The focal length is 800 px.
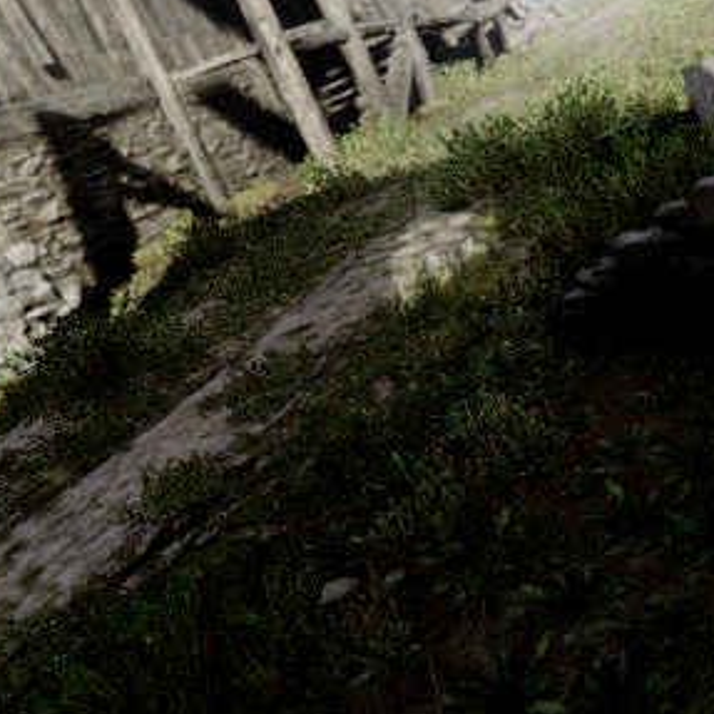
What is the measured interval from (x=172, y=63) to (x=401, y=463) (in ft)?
37.2

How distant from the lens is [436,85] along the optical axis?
15848 mm

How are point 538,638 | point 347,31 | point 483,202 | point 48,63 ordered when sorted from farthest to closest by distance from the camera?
point 347,31 → point 48,63 → point 483,202 → point 538,638

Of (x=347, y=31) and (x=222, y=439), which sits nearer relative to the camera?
(x=222, y=439)

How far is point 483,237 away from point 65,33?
809 centimetres

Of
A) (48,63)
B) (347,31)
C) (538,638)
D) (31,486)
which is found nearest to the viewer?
(538,638)

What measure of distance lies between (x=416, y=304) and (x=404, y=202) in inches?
156

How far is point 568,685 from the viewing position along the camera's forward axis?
255cm

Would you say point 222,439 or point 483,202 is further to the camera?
point 483,202

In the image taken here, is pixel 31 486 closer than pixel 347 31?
Yes

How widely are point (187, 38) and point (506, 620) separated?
13167 mm

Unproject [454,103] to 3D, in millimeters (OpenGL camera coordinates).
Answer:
(1920, 4916, -14993)

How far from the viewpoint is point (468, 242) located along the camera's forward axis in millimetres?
6697

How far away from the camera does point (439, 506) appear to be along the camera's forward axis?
362 centimetres

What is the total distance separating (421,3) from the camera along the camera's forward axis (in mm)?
17137

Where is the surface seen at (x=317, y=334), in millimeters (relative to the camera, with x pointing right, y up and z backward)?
(-243, 186, -6180)

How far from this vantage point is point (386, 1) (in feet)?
51.2

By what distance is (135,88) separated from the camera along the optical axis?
41.8ft

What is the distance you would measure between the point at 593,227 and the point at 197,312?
4106mm

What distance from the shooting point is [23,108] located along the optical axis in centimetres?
1104

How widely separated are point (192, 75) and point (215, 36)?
1.89 m

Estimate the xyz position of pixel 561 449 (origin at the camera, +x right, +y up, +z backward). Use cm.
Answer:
(97, -43, -367)

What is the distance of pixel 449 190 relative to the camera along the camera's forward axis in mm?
8410
